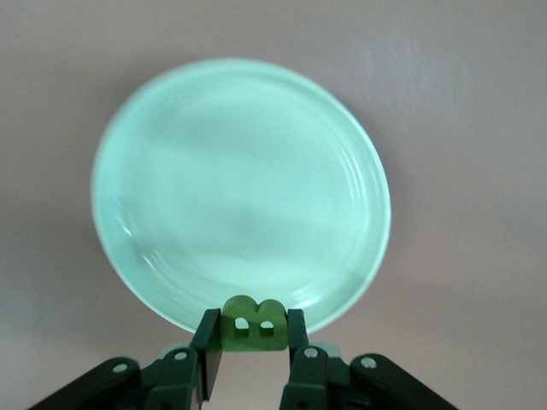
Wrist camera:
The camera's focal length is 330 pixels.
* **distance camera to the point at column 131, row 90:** 8.7 inches
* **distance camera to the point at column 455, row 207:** 8.9 inches
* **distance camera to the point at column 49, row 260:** 10.7 inches
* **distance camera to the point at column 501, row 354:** 10.3 inches
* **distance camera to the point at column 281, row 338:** 5.7 inches
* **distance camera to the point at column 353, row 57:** 8.0 inches
